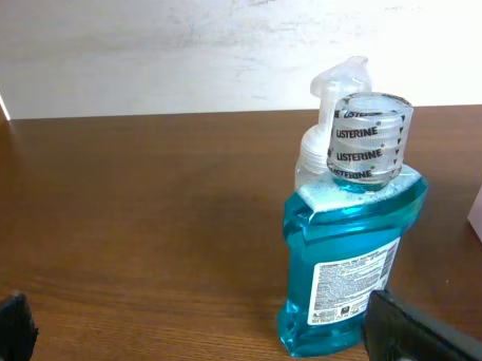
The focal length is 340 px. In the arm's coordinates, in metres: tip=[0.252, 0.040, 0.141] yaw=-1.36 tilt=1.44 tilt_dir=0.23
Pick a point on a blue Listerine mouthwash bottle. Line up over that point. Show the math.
Blue Listerine mouthwash bottle: at (351, 211)
Spot straight below the gripper: below the image
Gap right in the image: about 0.070 m
Gap up in the image: about 0.067 m
Image right, in the arm's axes = (cos(yaw), sin(yaw)) = (cos(-1.36), sin(-1.36)) = (0.209, -0.978)
Image up, in the arm's axes = (-sin(yaw), cos(yaw)) = (0.978, 0.209)
Move = gap right * image right + gap up * image up = 0.070 * (0.209, -0.978) + 0.067 * (0.978, 0.209) = (0.080, -0.054) m
Goal = tip + move = (0.252, 0.040) + (0.080, -0.054) = (0.332, -0.014) m
Distance to move = sqrt(0.080^2 + (-0.054)^2) = 0.097 m
Lined up before the move (within 0.02 m)? 0.097 >= 0.02, so no
